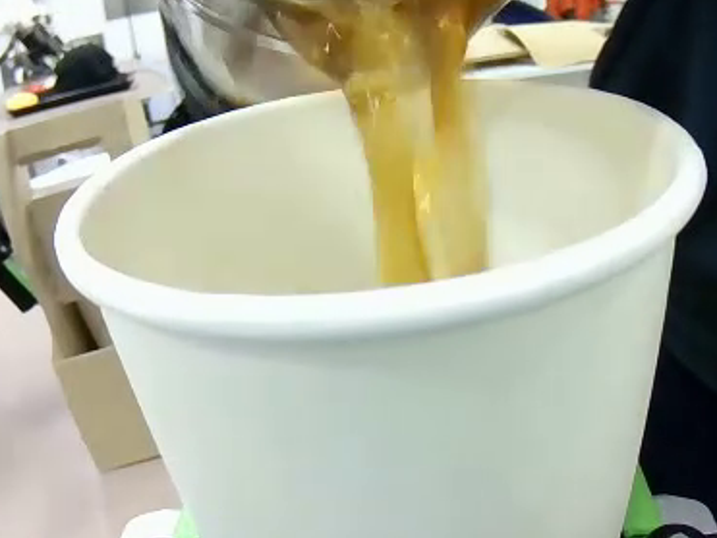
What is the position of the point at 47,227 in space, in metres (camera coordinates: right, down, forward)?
(-0.218, -0.029, 0.461)

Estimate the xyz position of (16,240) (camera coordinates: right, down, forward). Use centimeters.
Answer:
(-23.2, -1.9, 44.0)

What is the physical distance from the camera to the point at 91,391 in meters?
0.422

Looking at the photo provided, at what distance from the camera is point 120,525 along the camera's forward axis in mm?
400

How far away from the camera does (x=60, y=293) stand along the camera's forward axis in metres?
0.481

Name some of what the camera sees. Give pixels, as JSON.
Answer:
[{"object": "drink", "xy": [418, 196]}]

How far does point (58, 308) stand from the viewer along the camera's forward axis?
0.480 metres

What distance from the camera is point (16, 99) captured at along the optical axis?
6.271ft

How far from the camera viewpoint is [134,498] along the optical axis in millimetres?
422

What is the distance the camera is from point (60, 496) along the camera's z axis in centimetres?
42.8

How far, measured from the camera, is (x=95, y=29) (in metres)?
5.512
